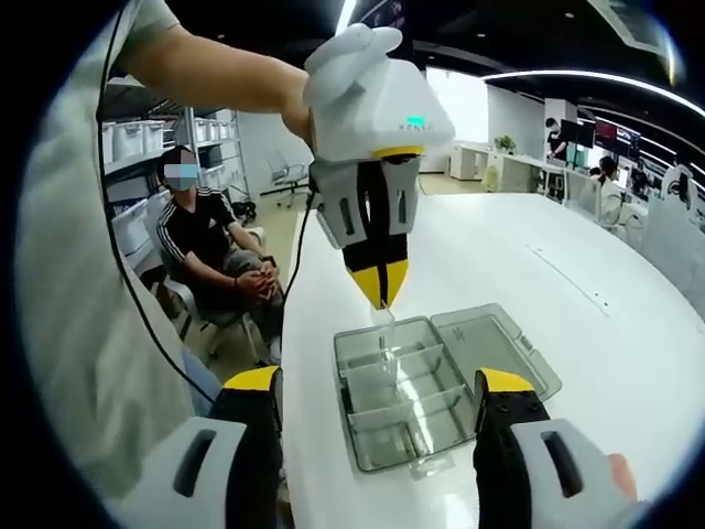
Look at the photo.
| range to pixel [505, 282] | 39.1 centimetres |
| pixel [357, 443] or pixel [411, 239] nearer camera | Pixel [357, 443] |
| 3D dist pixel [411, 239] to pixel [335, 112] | 48.1 centimetres |
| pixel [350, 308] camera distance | 36.7 centimetres |
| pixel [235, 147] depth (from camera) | 279.8 centimetres |
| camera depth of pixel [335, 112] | 8.9 centimetres |
